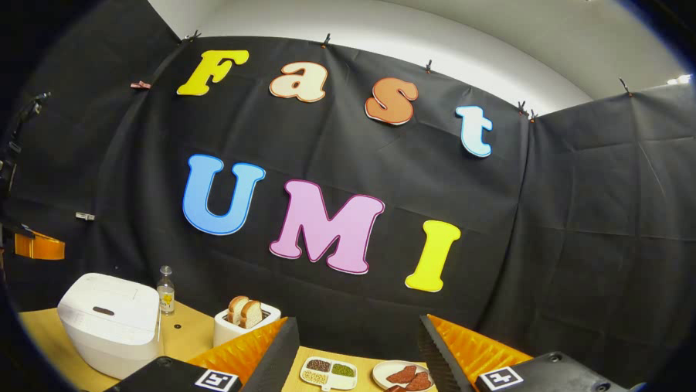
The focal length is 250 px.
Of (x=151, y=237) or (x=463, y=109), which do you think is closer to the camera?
(x=151, y=237)

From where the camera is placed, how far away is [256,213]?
84.7 cm

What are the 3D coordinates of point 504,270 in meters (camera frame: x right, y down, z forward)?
(0.673, 0.358, 0.867)

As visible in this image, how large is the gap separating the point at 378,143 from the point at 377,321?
759 millimetres

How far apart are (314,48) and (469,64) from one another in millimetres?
899

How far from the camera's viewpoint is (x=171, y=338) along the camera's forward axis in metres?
0.46

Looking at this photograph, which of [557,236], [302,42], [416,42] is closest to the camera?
[557,236]

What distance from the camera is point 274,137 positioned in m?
0.90

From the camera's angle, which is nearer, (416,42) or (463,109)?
(463,109)

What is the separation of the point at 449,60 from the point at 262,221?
53.72 inches

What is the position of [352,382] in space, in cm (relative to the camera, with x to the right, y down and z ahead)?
(0.5, 55.5, 48.0)

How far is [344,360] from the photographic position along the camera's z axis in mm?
608

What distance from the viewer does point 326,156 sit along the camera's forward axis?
0.90m

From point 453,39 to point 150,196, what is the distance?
1910 millimetres

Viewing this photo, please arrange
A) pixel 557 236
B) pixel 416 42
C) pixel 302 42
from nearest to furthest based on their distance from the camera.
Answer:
pixel 557 236 → pixel 302 42 → pixel 416 42

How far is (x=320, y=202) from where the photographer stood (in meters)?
0.86

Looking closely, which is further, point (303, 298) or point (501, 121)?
point (501, 121)

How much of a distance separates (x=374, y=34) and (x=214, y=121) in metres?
1.02

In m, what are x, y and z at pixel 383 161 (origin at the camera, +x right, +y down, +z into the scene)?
(0.132, -0.145, 0.913)

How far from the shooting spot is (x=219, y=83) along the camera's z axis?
0.84 m

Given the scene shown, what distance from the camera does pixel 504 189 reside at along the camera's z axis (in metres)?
0.96

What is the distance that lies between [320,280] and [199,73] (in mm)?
1082

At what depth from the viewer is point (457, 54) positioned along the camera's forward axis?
117.0 centimetres
